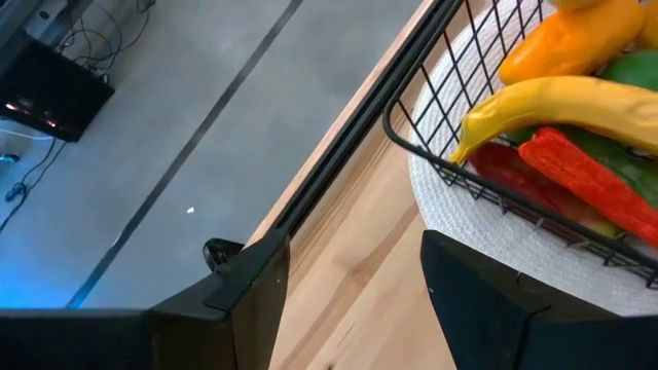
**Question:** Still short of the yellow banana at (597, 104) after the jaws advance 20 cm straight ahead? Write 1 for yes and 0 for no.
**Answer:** 0

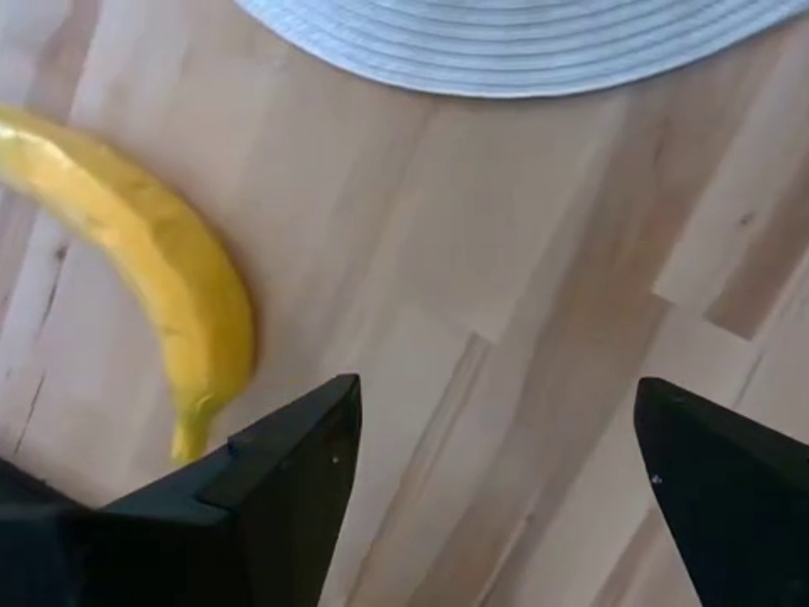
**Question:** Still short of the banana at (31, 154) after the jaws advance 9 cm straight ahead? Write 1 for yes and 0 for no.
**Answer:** 1

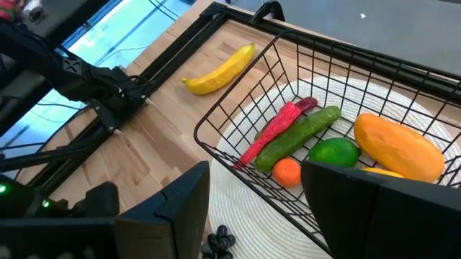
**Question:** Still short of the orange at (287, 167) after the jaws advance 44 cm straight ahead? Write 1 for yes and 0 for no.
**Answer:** 0

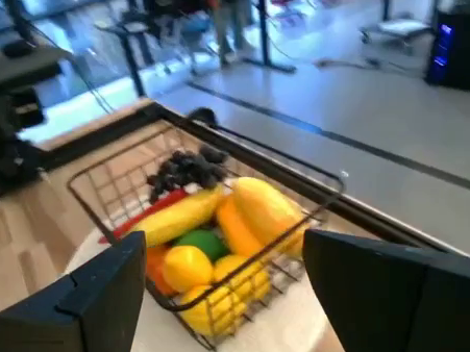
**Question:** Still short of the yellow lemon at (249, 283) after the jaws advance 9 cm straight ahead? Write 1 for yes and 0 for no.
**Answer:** 1

